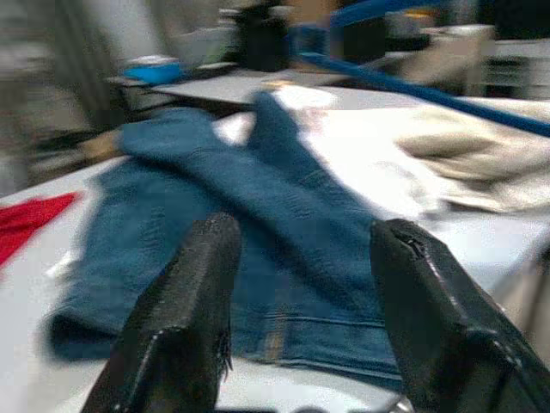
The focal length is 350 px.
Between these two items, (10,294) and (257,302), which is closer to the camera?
(257,302)

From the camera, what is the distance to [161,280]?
0.221ft

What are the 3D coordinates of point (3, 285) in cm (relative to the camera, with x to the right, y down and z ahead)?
(-31.6, 8.9, 40.2)

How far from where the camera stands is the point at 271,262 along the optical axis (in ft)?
0.962

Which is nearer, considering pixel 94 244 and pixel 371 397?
pixel 371 397

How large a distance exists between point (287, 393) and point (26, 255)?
1.307 feet

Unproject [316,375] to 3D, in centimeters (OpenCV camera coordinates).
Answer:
(2.8, 11.9, 24.7)

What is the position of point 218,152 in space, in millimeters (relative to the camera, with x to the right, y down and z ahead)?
(-55, -53, 332)

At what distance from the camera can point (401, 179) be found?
375 mm

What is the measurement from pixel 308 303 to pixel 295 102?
28.2 centimetres

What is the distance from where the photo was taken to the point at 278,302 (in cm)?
27.8

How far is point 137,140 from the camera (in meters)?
0.392

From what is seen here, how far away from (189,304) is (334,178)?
0.952 feet

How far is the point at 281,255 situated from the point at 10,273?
356 mm

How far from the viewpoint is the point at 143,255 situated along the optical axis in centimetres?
32.4

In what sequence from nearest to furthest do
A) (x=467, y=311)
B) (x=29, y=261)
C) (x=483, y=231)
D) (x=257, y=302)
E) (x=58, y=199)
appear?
1. (x=467, y=311)
2. (x=257, y=302)
3. (x=483, y=231)
4. (x=29, y=261)
5. (x=58, y=199)

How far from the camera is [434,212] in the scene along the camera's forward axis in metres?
0.360

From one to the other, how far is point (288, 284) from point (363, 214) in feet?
0.274

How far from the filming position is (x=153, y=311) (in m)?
0.061

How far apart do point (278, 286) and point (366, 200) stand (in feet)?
0.428

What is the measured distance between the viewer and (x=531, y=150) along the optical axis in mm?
362

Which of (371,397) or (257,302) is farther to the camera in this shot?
(257,302)

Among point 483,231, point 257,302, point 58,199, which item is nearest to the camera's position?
point 257,302
